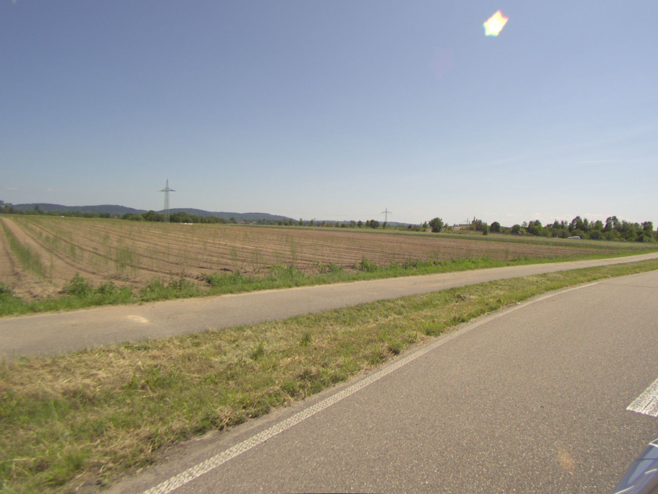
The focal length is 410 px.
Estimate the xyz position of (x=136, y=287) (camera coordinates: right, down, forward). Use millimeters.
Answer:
(-4693, 955, 10019)

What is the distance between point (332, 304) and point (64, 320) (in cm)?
499

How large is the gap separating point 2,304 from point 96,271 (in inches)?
288

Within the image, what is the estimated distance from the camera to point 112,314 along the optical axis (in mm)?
7469

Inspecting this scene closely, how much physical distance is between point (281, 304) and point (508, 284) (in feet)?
29.2

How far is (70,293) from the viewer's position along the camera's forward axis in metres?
8.69

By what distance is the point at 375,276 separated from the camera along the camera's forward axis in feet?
48.4

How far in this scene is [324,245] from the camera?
43174 mm

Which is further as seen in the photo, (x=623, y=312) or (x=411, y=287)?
(x=411, y=287)

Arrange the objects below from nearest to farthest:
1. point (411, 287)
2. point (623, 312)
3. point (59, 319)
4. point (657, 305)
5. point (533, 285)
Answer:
point (59, 319), point (623, 312), point (657, 305), point (411, 287), point (533, 285)

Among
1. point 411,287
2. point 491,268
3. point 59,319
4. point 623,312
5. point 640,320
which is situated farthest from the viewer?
point 491,268

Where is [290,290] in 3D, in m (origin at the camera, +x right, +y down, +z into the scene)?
(-1.04, 1.14, 11.09)

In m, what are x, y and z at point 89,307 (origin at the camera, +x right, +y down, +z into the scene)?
(-4.64, 1.13, 7.97)

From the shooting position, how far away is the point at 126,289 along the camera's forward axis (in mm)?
9645

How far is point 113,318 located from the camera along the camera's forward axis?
23.6 ft

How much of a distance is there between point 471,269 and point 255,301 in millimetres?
13541

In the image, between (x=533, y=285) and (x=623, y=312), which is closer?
(x=623, y=312)

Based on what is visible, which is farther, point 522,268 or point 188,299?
point 522,268

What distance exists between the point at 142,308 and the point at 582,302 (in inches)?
402

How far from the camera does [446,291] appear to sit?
1144 cm

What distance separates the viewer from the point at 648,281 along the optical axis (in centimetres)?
1567

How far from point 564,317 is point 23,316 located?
10.1 metres

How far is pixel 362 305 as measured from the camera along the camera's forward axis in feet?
29.2
